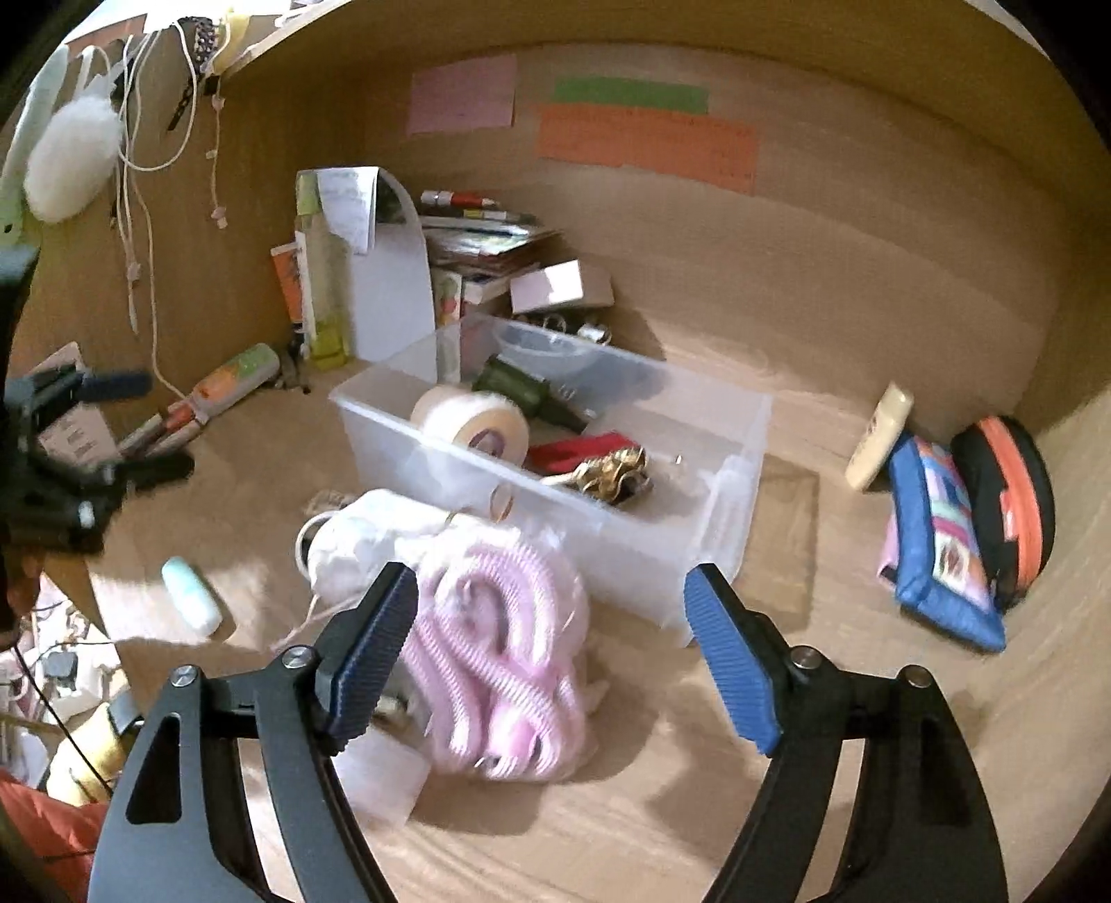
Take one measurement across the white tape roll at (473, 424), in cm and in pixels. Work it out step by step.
Real size ≈ 8.0 cm
Opposite edges: (418, 400), (529, 436)
Size in the image = √((529 − 418)² + (436 − 400)²) = 117 px
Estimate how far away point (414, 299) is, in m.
0.360
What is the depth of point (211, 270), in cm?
31.4
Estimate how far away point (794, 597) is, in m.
0.236
